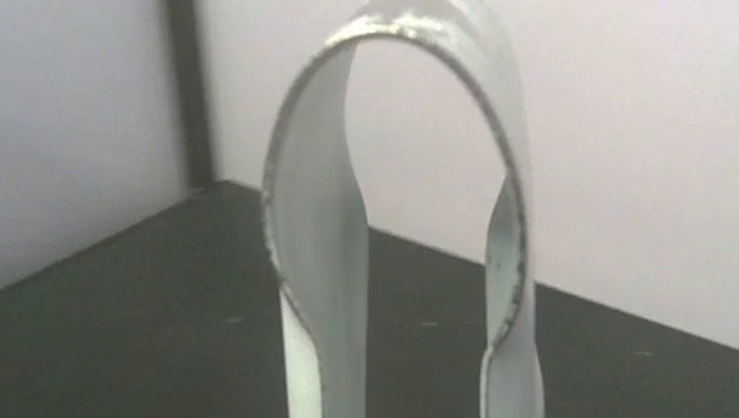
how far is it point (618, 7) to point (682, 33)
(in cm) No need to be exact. 5 centimeters.
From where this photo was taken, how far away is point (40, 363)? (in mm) 562 millimeters.
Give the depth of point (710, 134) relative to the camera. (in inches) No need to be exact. 21 inches.
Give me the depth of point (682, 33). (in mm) 528 millimeters.
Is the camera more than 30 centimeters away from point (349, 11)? Yes.
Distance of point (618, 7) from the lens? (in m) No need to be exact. 0.55 meters.
